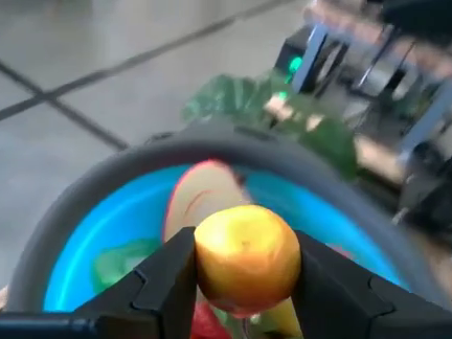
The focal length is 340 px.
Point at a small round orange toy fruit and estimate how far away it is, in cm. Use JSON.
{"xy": [248, 252], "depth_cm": 8.5}
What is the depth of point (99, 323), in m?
0.036
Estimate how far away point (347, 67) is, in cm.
251.1
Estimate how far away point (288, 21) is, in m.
3.948
